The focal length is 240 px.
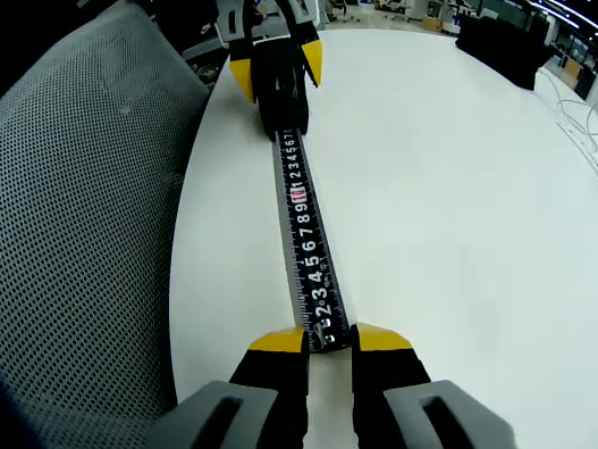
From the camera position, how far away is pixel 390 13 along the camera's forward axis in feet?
10.512

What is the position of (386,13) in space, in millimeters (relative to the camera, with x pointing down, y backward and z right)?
(-4304, -3238, 1646)

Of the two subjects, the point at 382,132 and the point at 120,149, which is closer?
the point at 120,149

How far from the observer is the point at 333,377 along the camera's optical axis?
0.114 m

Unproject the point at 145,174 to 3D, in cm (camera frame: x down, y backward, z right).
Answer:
(-4.5, -19.1, -14.6)

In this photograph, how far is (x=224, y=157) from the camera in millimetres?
218

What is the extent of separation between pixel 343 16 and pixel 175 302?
5.002 m

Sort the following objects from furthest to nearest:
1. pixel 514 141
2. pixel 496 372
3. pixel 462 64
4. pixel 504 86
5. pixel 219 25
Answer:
pixel 462 64 → pixel 504 86 → pixel 514 141 → pixel 219 25 → pixel 496 372

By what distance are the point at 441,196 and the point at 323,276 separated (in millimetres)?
114

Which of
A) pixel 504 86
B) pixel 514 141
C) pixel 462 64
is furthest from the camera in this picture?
pixel 462 64

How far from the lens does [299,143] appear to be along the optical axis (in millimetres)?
196

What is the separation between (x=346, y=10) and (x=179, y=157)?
5.560m

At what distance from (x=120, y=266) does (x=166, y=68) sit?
0.246 metres

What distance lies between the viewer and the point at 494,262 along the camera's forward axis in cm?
13.0

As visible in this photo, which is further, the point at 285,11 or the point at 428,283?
the point at 285,11

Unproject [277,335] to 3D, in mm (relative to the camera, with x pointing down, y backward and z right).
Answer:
(47, -95, -10)

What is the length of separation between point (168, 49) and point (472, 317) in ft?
1.417

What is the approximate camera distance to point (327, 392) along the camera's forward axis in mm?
110

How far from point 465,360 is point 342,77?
13.43 inches

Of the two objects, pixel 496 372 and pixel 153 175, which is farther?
pixel 153 175

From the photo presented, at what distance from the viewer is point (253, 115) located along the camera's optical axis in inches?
9.90

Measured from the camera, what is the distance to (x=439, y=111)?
22.5cm

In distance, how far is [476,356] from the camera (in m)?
0.102
